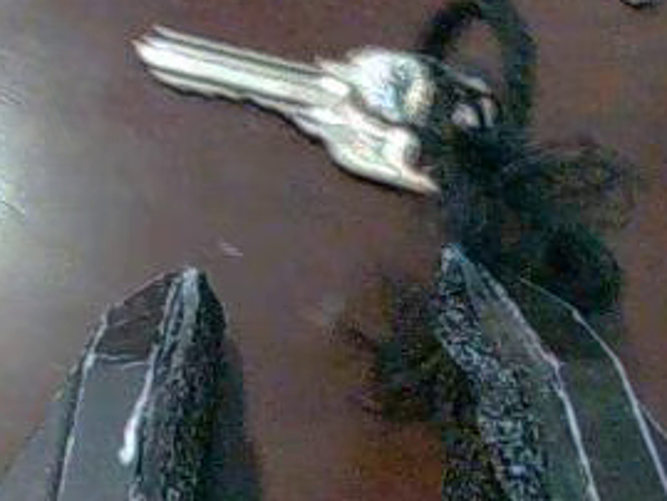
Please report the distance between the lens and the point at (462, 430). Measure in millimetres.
92 mm
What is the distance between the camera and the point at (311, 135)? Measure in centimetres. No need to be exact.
13 cm
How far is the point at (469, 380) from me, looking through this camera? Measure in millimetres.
91 mm
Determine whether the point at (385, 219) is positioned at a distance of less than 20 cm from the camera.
yes
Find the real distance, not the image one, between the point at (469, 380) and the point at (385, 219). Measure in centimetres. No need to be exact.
4 cm
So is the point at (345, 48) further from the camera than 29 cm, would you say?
no
